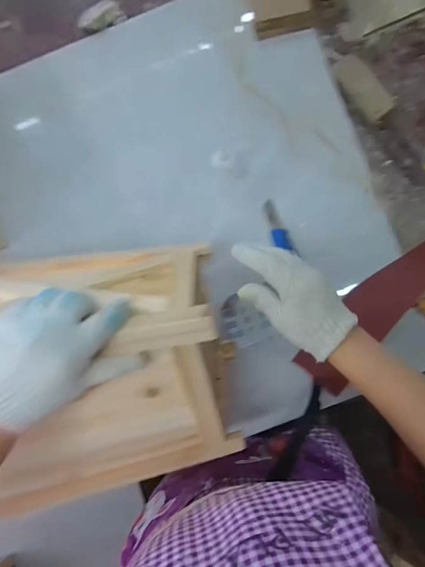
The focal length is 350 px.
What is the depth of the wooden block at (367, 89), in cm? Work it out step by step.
Edge pixels: (338, 59), (384, 116)
True span ≈ 12.4 cm
Span in pixels = sqrt((384 - 338)^2 + (116 - 59)^2) = 73 px
Distance from the camera = focal length * true span / span in pixels = 350 * 12.4 / 73 = 59.5 cm
